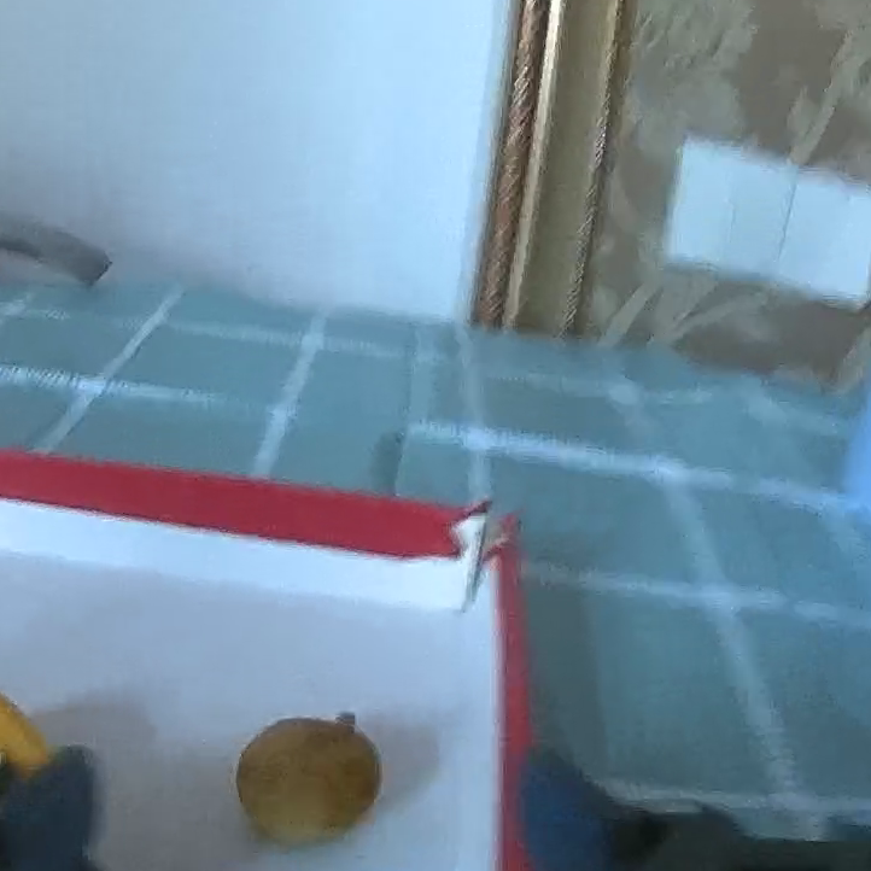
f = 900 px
Prompt: Before I pick it up, is the small brown fruit at (309, 777) wider than 4.5cm?
Response: No.

Prompt: When you look at this photo, can you tell me which of the two, the red tray at (47, 486) or the small brown fruit at (309, 777), is positioned farther away from the camera that took it?
Response: The red tray is further.

